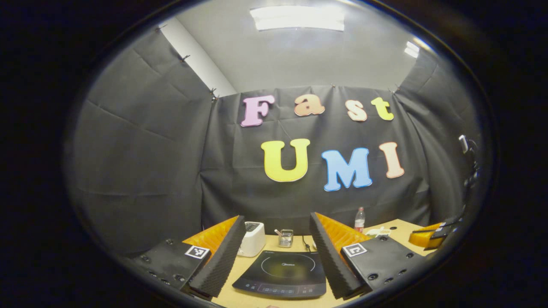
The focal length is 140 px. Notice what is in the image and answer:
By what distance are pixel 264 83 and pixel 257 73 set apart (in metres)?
0.32

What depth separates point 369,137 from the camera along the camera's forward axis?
907 mm

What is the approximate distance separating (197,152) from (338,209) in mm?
1175

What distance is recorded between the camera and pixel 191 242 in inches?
2.82

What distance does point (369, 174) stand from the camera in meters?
0.83

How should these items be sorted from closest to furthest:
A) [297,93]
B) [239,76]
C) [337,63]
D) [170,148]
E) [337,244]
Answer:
[337,244], [170,148], [297,93], [337,63], [239,76]

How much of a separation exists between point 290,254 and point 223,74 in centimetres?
299.5

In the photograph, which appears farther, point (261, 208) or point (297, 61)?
point (297, 61)

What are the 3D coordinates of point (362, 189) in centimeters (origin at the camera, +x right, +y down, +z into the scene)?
(63.3, 27.2, 81.0)

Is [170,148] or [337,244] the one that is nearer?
[337,244]

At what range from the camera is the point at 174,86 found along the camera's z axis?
0.71 meters

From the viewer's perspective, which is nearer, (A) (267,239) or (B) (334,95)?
(A) (267,239)

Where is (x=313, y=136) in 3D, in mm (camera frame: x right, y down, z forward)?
(293, -172, 992)

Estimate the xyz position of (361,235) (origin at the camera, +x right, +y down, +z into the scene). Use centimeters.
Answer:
(7.2, 7.4, 7.6)

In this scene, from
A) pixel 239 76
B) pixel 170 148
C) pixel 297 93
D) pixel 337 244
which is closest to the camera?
pixel 337 244

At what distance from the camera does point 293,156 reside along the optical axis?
0.97 meters

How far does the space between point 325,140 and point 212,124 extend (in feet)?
3.26

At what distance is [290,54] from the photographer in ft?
5.53

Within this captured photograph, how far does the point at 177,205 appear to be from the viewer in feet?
2.25

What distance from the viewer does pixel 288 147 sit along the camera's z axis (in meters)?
0.99

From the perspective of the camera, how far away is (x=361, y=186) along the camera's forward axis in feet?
2.68

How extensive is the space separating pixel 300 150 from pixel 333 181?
33.9 centimetres

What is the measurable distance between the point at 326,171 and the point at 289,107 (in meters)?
0.68
